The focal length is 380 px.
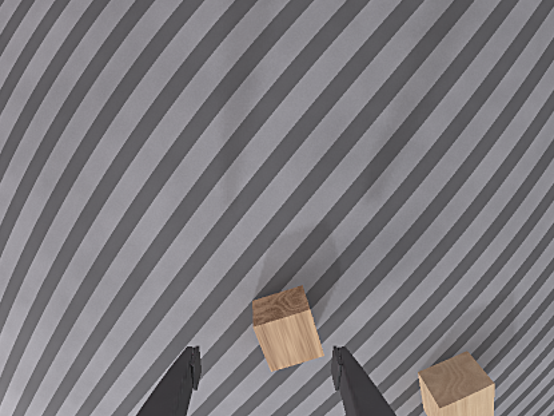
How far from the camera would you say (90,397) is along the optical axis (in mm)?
222

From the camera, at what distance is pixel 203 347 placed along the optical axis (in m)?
0.218

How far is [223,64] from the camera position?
184 mm

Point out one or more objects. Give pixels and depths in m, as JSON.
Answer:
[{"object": "block", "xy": [286, 328], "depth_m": 0.185}]

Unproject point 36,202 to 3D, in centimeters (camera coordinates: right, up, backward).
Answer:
(-13.8, 0.6, -19.1)

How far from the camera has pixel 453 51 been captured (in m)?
0.188

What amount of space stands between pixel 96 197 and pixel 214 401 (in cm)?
15.0

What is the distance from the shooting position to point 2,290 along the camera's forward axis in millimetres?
201

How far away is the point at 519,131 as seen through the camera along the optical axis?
0.200 m

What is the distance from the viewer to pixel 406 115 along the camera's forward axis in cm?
19.5

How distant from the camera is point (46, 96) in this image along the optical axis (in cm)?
17.9

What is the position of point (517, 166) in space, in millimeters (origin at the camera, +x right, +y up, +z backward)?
(148, 29, -205)
